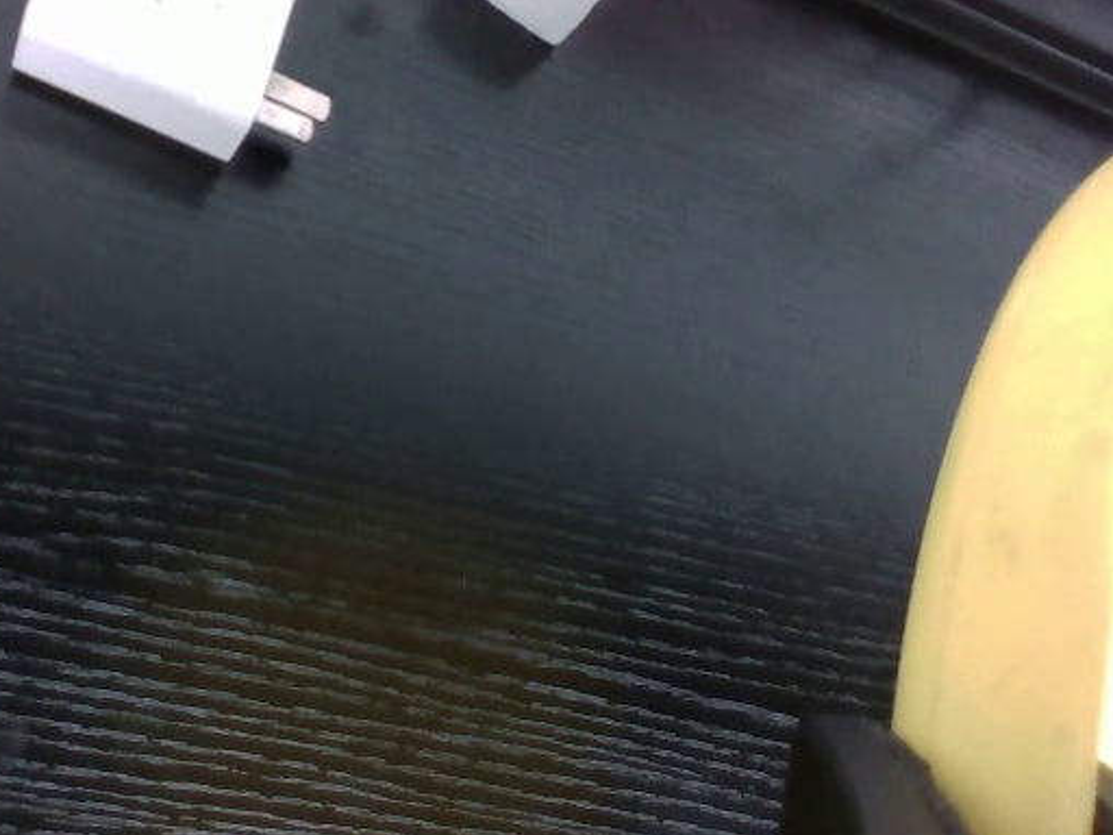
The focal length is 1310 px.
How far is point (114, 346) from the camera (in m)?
0.304
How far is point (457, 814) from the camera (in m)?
0.314
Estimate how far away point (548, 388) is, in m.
0.348
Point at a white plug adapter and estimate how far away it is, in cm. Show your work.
Pixel: (161, 44)
Edge pixels: (14, 55), (277, 55)
Apparent span = 277 - 14 = 263 px
Physical span: about 5.9 cm
Distance = focal length * physical span / apparent span = 1310 * 5.9 / 263 = 29.4 cm
